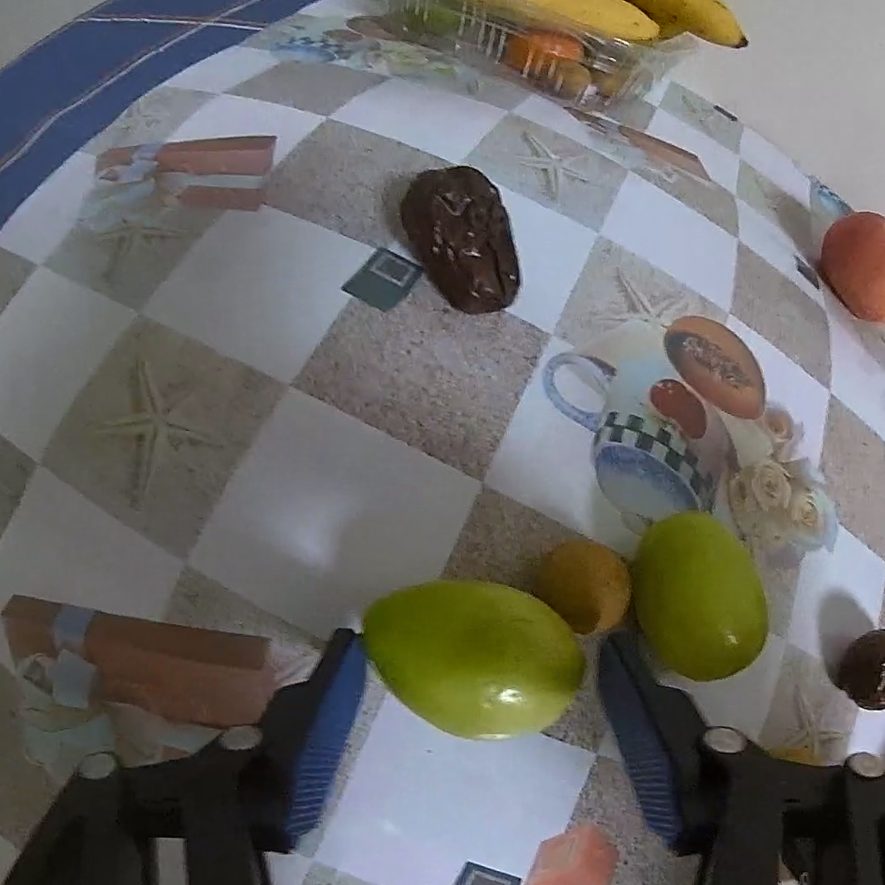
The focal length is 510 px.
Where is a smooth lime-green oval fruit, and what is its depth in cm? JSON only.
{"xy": [484, 661], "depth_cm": 10.7}
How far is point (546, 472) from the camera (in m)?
0.16
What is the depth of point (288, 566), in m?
0.14
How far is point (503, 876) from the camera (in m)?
0.12
